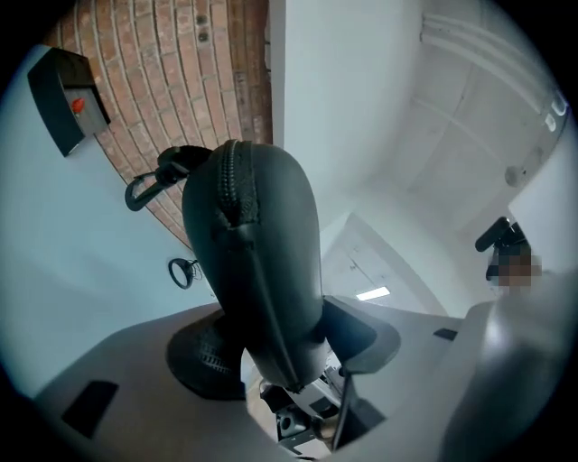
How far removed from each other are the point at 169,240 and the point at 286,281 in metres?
0.76

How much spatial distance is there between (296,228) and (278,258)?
0.02 m

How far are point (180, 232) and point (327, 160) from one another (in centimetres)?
100.2

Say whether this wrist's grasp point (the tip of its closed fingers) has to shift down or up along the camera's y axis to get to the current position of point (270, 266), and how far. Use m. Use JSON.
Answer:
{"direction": "up", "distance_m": 0.037}

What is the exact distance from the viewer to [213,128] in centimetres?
43.4

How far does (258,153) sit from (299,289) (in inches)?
2.77

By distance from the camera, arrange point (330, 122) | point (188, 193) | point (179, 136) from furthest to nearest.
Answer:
point (330, 122), point (179, 136), point (188, 193)

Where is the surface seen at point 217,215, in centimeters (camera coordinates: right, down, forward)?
(-3.0, -0.7, 5.5)

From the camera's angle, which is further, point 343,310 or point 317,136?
point 317,136

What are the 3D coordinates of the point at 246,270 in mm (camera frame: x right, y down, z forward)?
(-19, 18, 60)

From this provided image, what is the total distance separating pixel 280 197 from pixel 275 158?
0.064ft

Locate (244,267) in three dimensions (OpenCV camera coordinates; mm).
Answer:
(-19, 17, 60)

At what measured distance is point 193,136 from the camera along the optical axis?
41.0 centimetres

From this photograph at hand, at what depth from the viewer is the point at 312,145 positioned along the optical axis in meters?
0.63

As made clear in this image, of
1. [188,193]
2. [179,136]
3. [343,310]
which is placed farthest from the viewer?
[179,136]

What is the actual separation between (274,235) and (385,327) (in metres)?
0.07

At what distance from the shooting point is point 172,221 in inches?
24.05

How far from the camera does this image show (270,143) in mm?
634

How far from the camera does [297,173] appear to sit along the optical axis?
65 millimetres

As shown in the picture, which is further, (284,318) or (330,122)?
(330,122)

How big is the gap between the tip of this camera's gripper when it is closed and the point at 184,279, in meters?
0.67

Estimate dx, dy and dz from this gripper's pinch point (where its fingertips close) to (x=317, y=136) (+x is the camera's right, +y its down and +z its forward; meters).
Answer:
(0.146, -0.527, 0.490)

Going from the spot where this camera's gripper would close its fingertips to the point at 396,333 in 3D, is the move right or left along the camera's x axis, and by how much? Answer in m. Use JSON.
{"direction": "right", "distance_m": 0.043}

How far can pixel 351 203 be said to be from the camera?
4.320 ft

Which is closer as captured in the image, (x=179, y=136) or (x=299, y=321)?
(x=299, y=321)

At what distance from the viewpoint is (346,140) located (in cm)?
72.5

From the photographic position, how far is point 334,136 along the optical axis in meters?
0.66
